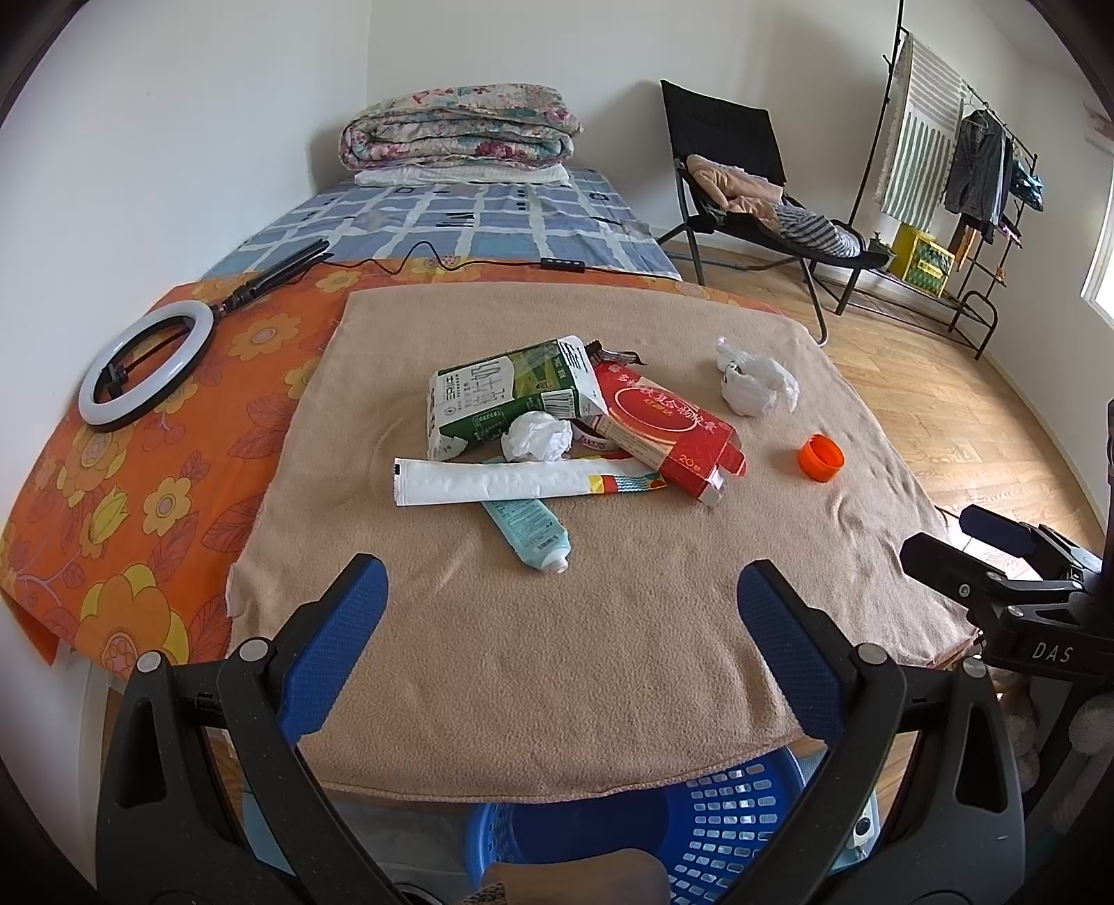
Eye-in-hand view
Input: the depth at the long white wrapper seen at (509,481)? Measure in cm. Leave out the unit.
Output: 28.8
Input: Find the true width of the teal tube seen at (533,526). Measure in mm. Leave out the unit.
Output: 36
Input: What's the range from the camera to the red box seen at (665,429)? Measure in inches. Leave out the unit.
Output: 13.3
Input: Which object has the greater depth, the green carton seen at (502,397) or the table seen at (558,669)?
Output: green carton
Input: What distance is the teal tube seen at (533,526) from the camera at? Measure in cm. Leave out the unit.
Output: 28.1
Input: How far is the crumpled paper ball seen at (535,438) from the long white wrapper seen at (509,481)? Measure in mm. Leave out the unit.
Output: 35
